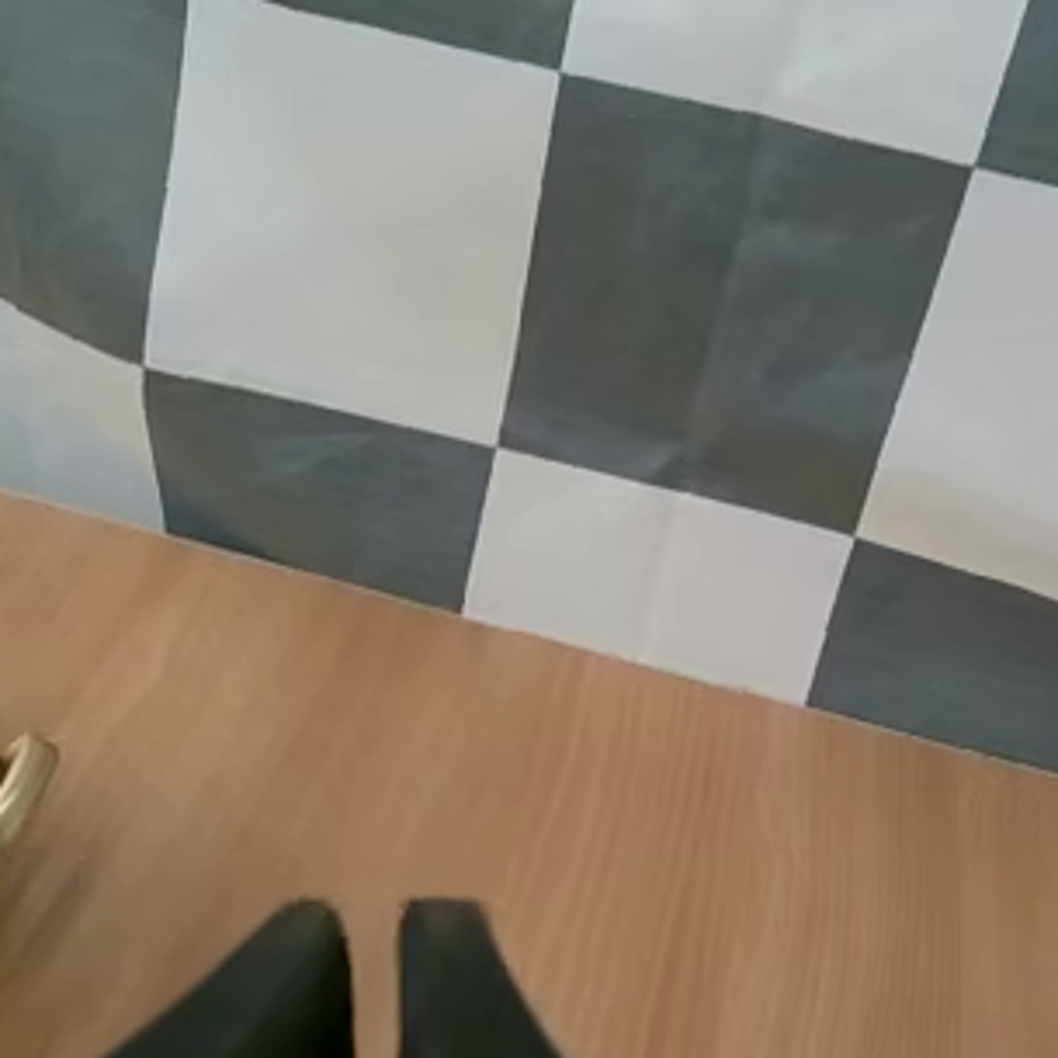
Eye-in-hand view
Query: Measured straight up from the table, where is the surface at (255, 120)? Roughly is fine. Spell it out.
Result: Seven inches.
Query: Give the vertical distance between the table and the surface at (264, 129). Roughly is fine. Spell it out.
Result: Seven inches.
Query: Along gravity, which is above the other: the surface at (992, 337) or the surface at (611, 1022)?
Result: The surface at (992, 337).
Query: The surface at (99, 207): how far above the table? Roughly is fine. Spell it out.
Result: Five inches.
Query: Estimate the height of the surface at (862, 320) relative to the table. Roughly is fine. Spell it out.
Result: Seven inches.
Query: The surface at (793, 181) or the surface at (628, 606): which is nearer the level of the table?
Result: The surface at (628, 606).
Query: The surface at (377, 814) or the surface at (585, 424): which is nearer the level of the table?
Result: The surface at (377, 814).
